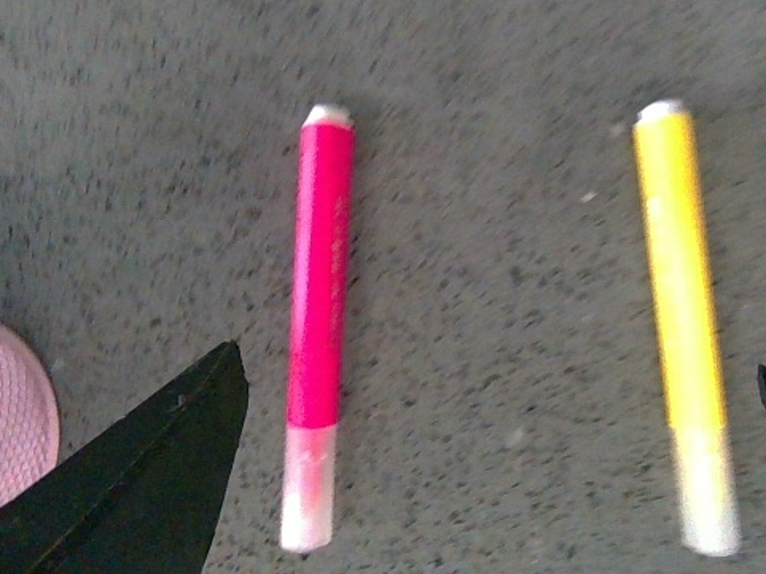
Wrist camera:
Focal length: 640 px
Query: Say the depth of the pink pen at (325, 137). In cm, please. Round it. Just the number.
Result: 20
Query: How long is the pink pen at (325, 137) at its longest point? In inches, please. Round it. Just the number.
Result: 5
